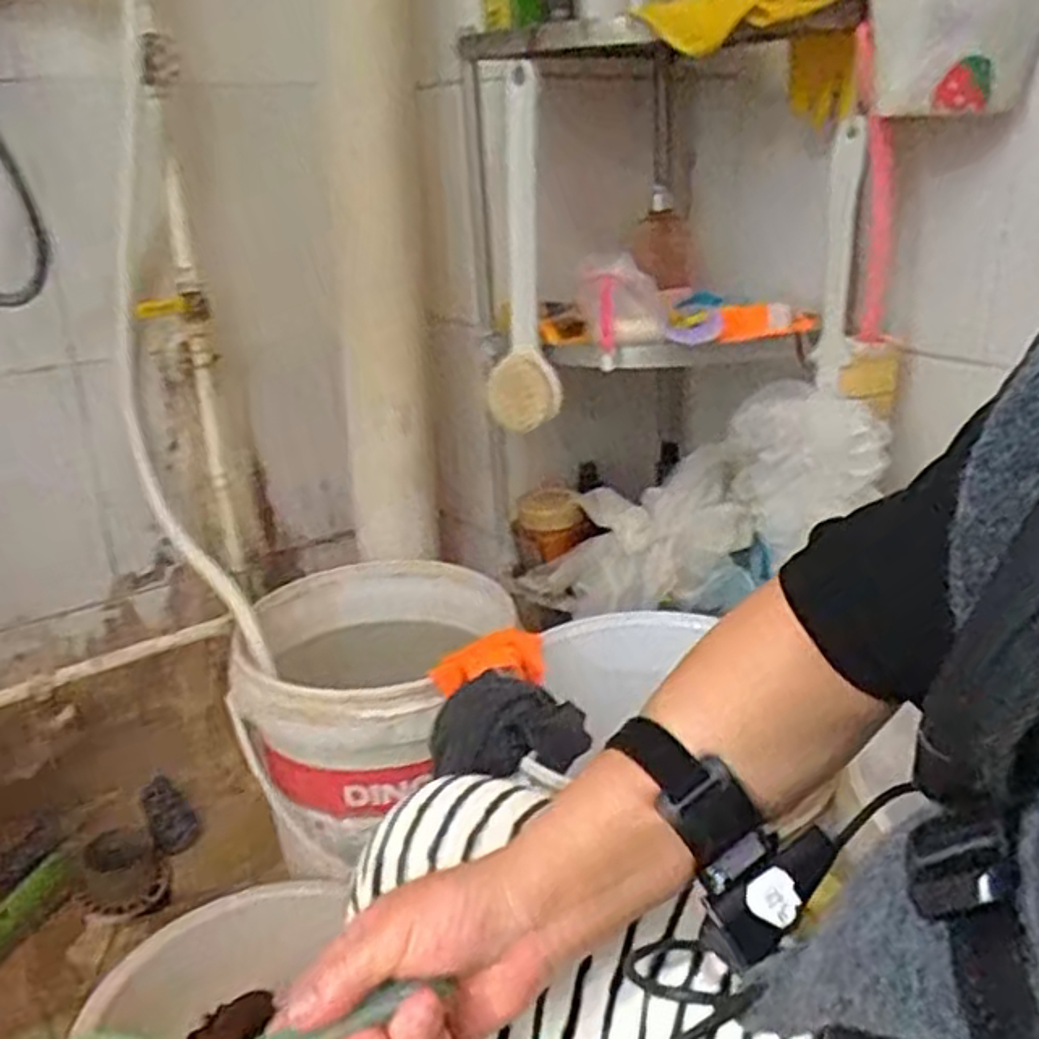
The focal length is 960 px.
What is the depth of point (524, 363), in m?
0.974
